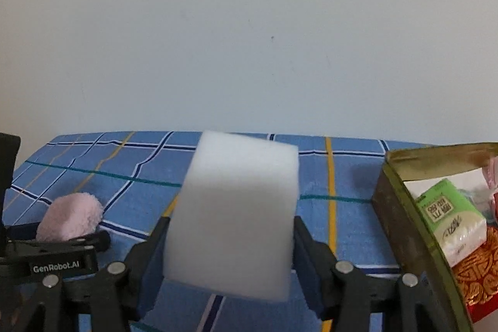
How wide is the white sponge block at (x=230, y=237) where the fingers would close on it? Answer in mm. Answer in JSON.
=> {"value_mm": 55}
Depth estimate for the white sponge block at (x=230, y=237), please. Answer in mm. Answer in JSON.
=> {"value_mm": 99}
